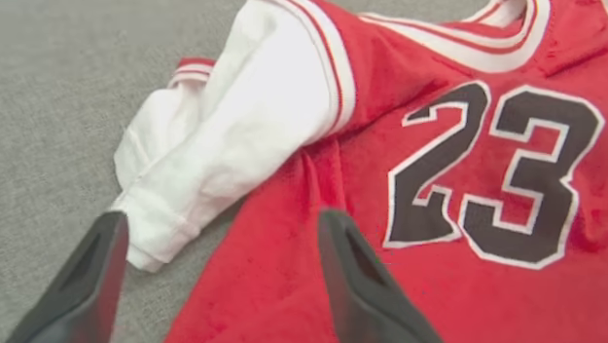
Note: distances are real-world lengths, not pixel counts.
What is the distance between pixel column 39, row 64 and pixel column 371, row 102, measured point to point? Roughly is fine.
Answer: Estimated: 16 cm.
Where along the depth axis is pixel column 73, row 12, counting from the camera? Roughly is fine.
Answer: Somewhere near 26 cm.
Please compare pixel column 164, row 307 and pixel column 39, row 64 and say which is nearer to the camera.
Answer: Looks like pixel column 164, row 307.
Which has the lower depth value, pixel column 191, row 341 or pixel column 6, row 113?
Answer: Looks like pixel column 191, row 341.
